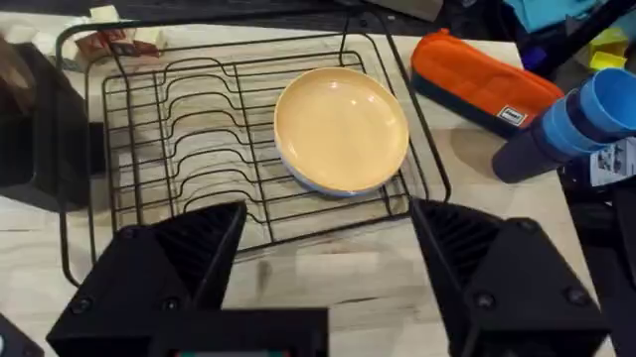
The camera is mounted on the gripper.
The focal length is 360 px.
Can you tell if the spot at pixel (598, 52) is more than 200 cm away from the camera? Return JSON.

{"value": false}

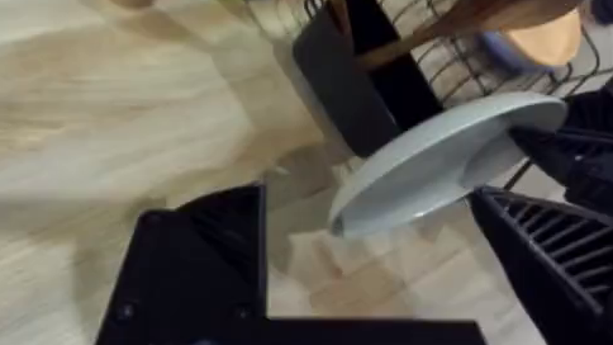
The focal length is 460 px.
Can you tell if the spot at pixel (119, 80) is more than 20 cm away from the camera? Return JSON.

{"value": true}

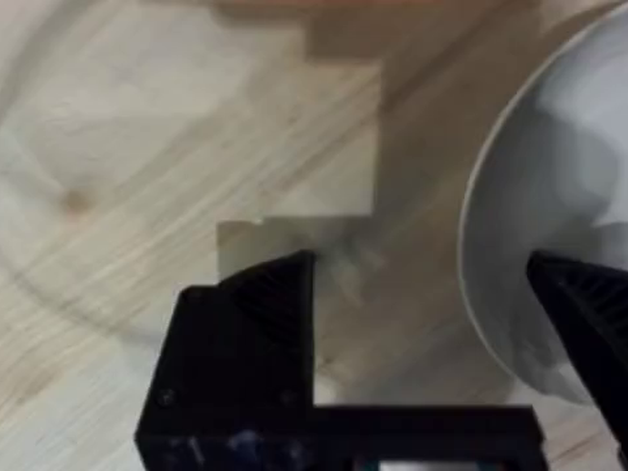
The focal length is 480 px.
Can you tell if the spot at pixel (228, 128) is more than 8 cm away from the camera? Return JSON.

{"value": true}

